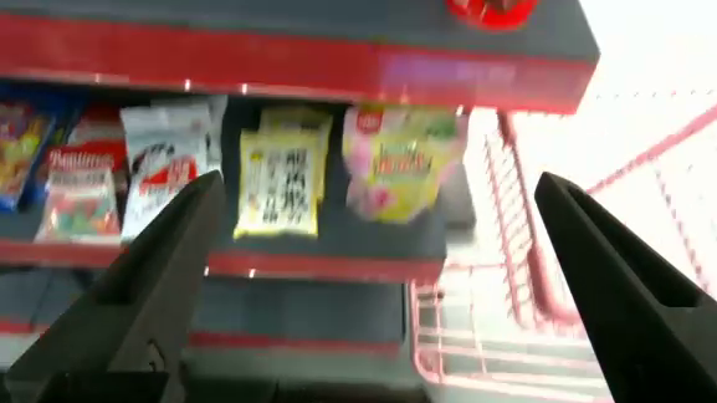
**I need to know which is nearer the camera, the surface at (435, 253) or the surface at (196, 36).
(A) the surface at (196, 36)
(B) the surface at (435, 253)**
(A) the surface at (196, 36)

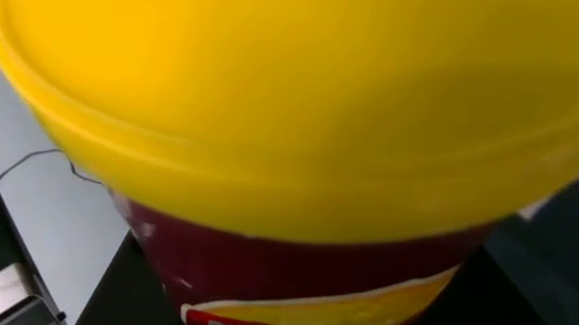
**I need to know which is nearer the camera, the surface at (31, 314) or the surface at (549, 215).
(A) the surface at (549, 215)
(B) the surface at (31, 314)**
(A) the surface at (549, 215)

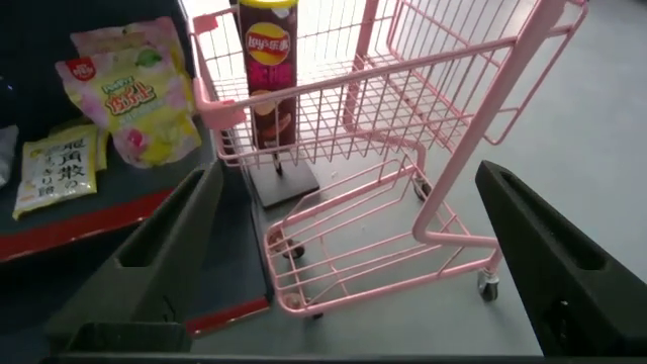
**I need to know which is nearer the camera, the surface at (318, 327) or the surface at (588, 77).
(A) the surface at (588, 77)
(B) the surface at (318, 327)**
(B) the surface at (318, 327)

